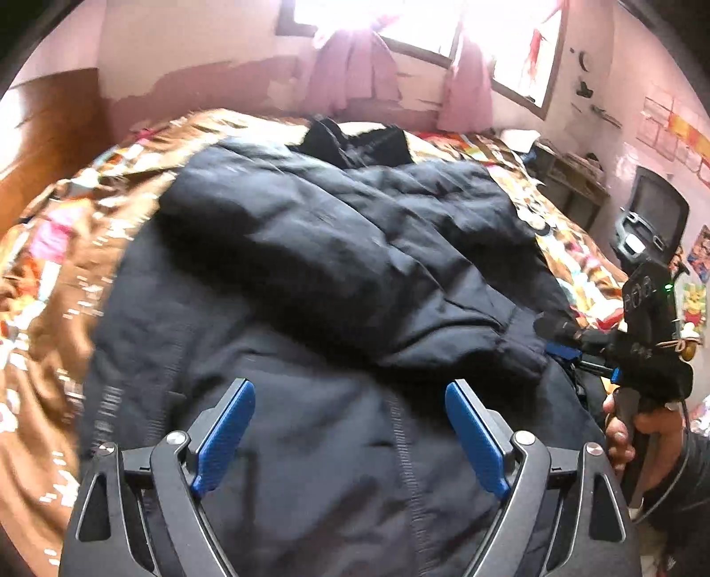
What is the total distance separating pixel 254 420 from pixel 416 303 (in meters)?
0.128

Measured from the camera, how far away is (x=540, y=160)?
114.7 cm

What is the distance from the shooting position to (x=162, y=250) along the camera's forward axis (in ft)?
0.607

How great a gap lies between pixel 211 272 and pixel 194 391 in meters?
0.095

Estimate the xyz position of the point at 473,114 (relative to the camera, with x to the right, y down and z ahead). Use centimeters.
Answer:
(68.4, -107.4, 112.3)

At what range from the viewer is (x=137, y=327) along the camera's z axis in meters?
0.139

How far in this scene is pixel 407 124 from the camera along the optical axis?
1171 millimetres

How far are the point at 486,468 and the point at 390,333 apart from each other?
0.116m

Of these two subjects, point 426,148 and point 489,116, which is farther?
point 489,116

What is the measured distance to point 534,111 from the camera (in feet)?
3.900

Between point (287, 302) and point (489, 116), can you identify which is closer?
point (287, 302)

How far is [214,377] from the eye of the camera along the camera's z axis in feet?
0.445

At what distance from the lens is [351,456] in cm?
12.5

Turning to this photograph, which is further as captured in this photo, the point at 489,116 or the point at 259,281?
the point at 489,116

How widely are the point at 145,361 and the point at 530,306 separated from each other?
36.6 cm

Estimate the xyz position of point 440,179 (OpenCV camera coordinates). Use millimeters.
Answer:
(125, -177, 333)

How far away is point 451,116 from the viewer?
1.136 meters

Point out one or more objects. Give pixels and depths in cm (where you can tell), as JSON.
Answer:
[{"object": "cuff", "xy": [519, 351], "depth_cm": 16.8}, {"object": "chair", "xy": [652, 217]}, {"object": "window", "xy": [421, 22]}, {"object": "brown patterned bedspread", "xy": [58, 275]}, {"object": "large dark navy padded jacket", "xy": [337, 266], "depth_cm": 17.6}]
